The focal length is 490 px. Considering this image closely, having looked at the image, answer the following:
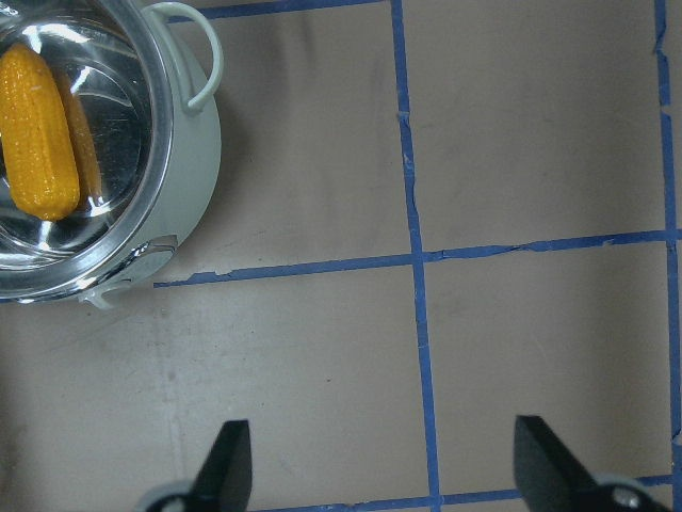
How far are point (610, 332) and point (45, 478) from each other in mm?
568

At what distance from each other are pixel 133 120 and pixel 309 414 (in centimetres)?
30.9

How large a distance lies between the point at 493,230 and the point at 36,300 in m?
0.374

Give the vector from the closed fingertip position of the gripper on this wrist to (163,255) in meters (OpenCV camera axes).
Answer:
(-0.148, -0.058, 0.207)

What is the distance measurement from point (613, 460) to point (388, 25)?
0.465 m

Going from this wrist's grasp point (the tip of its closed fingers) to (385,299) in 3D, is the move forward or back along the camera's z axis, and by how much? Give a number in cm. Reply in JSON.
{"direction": "forward", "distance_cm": 30.7}

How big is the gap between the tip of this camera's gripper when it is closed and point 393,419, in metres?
0.333

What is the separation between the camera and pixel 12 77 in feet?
1.211

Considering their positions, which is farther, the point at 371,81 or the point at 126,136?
the point at 371,81

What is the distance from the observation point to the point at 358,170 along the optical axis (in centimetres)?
45.6

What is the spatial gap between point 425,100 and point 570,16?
0.488ft

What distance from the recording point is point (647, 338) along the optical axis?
0.467 m

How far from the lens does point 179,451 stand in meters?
0.480

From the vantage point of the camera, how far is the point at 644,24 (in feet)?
1.446

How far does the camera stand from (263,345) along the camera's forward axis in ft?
1.545

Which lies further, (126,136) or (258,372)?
(258,372)

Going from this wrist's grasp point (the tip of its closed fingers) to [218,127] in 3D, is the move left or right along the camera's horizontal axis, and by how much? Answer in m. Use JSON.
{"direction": "left", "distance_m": 0.113}

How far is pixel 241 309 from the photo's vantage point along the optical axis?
1.536 feet

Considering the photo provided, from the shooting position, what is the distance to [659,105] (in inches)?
17.61

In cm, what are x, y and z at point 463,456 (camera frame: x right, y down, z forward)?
(11.2, 19.7, 47.8)

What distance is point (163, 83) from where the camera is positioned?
0.316 m

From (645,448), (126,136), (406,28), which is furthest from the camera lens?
(645,448)

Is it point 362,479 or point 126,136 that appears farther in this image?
point 362,479

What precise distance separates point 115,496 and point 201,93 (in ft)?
1.322

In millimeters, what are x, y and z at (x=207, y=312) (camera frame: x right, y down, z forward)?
(-133, 56, 469)

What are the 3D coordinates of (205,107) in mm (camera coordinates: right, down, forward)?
(-103, -105, 357)

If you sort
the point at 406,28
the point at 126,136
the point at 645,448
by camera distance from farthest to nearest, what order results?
the point at 645,448 > the point at 406,28 > the point at 126,136
